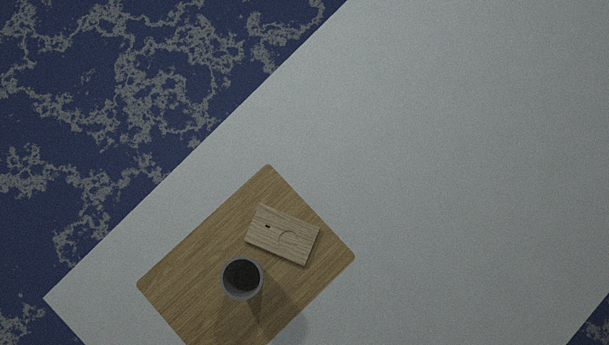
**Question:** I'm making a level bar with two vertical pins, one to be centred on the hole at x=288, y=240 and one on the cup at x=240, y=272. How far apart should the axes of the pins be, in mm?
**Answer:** 98 millimetres

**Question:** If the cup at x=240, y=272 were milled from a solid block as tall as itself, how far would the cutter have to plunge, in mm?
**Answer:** 110 millimetres

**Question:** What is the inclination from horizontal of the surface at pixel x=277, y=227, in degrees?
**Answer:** 0 deg

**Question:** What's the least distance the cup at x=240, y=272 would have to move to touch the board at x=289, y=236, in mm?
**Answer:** 26 millimetres

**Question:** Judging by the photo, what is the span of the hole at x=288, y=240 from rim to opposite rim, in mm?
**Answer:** 39 millimetres

